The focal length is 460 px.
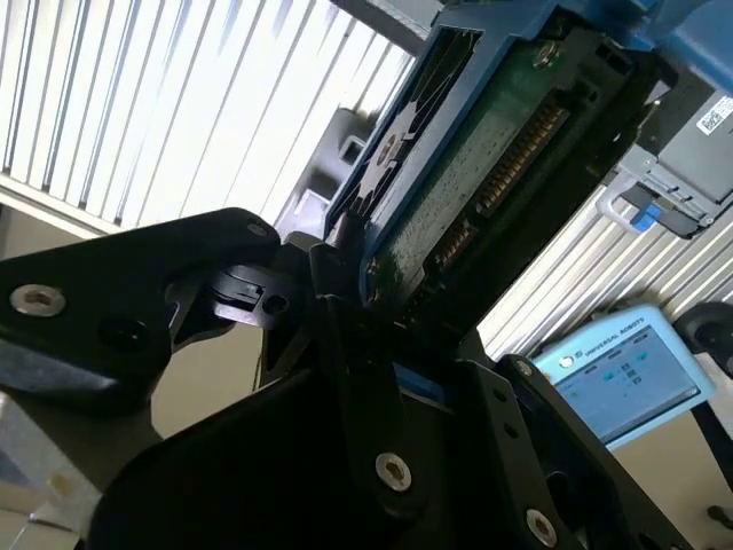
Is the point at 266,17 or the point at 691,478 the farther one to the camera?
the point at 691,478

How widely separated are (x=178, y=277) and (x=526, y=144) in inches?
2.96

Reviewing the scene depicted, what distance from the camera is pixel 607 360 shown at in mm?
571

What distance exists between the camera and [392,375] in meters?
0.089

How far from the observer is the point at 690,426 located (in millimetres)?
1870

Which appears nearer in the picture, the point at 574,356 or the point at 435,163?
the point at 435,163

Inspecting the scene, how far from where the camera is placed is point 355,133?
457 millimetres

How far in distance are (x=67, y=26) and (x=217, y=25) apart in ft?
0.469

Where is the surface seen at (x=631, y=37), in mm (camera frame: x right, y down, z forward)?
(51, -45, 86)

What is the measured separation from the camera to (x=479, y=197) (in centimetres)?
10.0

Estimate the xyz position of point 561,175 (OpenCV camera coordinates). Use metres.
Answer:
(0.040, -0.020, 0.093)

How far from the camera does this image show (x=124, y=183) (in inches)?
19.98

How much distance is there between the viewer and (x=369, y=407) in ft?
0.254

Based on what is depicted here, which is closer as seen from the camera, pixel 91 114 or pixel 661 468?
pixel 91 114

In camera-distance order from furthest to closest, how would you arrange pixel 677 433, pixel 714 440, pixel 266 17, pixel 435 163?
pixel 677 433 → pixel 714 440 → pixel 266 17 → pixel 435 163

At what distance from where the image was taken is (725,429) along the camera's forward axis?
0.761 metres

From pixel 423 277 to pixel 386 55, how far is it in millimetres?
383

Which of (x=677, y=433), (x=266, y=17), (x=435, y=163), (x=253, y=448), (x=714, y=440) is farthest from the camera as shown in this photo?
(x=677, y=433)

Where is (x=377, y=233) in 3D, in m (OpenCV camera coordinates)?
(0.004, -0.011, 0.132)

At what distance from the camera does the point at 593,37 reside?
0.085m

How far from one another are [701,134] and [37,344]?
379 mm

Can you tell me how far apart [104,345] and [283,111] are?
430 mm

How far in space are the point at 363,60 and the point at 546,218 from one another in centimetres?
38.7
